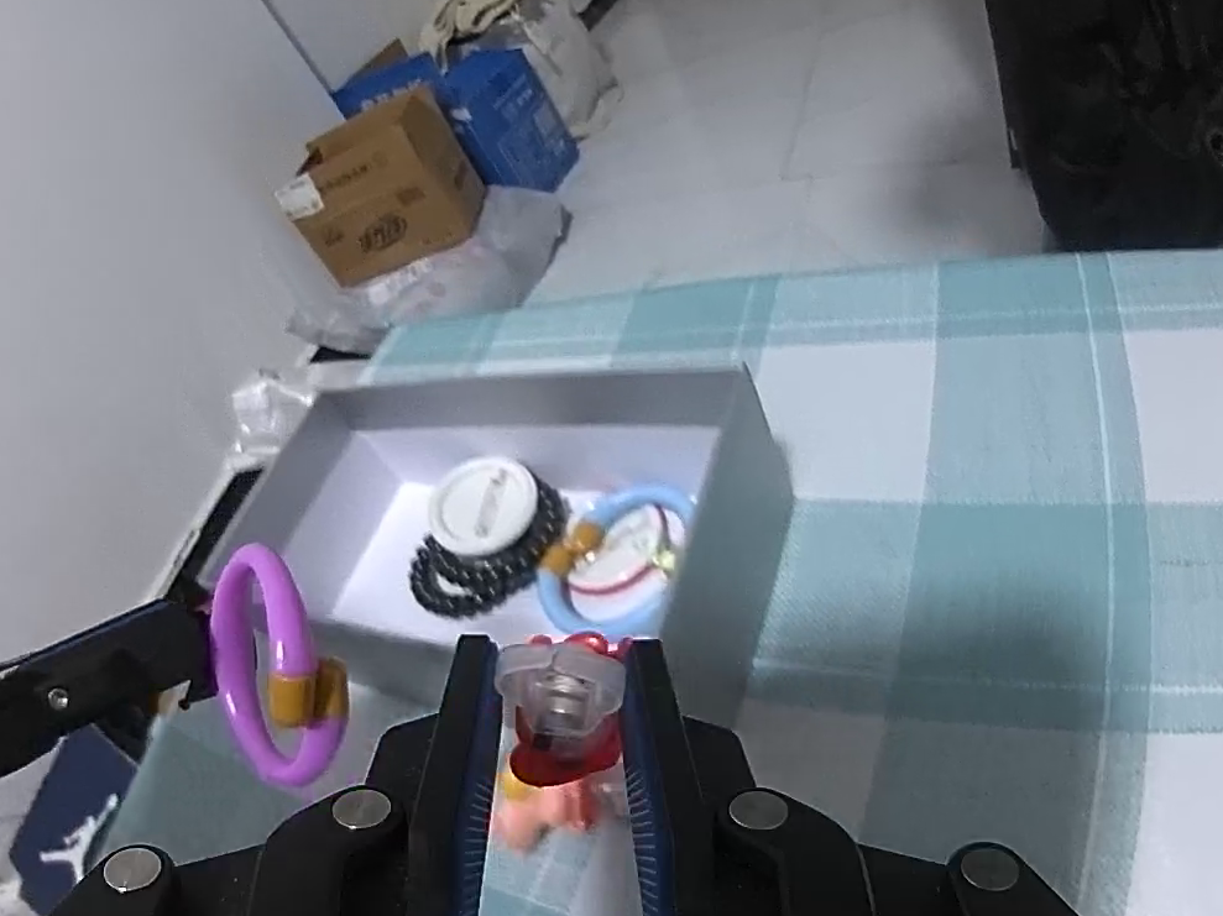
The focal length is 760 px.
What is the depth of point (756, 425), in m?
0.21
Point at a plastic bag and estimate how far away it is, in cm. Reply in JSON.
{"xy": [492, 272], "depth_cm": 114.3}
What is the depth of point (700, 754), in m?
0.09
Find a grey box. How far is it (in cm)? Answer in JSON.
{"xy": [341, 501], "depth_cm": 31.0}
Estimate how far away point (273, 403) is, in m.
1.10
